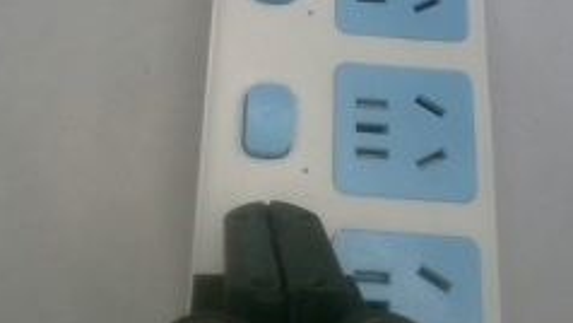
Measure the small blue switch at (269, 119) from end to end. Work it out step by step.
True size ≈ 1.8 cm
Edge pixels: (269, 85), (269, 157)
Size in pixels = 157 - 85 = 72 px
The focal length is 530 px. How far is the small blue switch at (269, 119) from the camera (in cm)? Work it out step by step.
Depth = focal length · true size / size in pixels = 530 · 1.8 / 72 = 13.2 cm
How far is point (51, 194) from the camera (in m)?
0.151
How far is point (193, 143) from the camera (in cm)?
15.5
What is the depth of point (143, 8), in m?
0.164
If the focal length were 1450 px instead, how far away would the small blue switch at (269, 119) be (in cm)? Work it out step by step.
Depth = focal length · true size / size in pixels = 1450 · 1.8 / 72 = 36.2 cm
